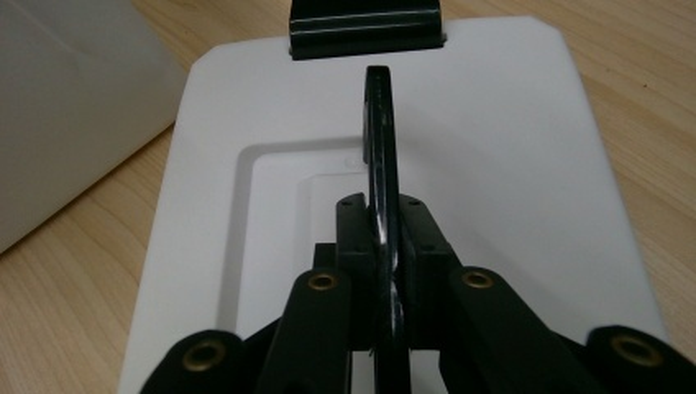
1. Report the depth value at pixel x=166, y=150. In centimeters, please.
19.6 cm
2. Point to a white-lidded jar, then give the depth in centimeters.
No white-lidded jar in view, so I can't say.
3. Point to a black latch.
x=368, y=32
